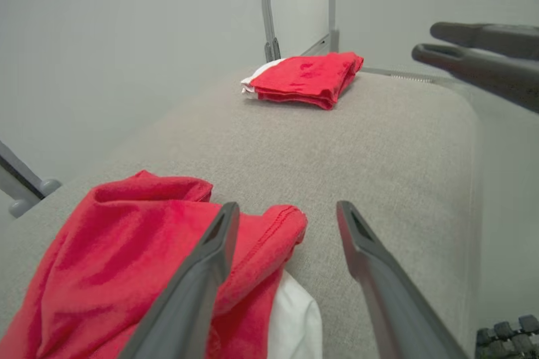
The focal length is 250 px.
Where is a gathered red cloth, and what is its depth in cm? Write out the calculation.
Position in the image: (309, 79)
Edges: (250, 83), (352, 80)
Span in pixels = √((352 − 250)² + (83 − 80)²) = 102 px
Physical span ≈ 16.3 cm
Distance = focal length × physical span / span in pixels = 250 × 16.3 / 102 = 40.0 cm
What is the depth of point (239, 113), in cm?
38.5
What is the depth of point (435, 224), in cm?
22.4
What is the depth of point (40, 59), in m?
0.474
